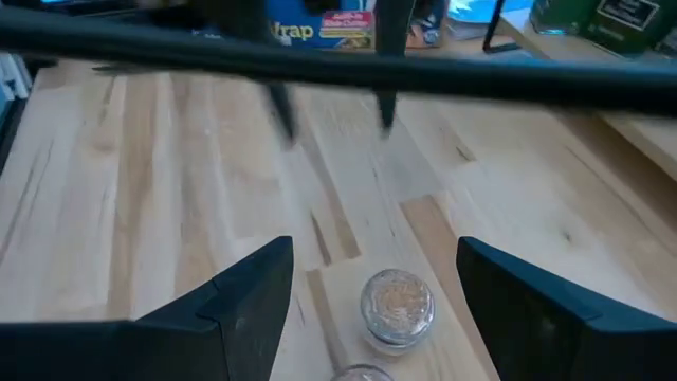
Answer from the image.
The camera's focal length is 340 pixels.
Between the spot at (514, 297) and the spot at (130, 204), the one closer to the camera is the spot at (514, 297).
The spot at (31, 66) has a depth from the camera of 39.6 cm.
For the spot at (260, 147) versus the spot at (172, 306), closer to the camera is the spot at (172, 306).
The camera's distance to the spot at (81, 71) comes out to 39.4 cm.
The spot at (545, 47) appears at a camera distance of 33.9 cm.
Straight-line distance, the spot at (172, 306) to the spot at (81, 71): 45.8 cm.
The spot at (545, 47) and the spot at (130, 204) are 41.2 cm apart.
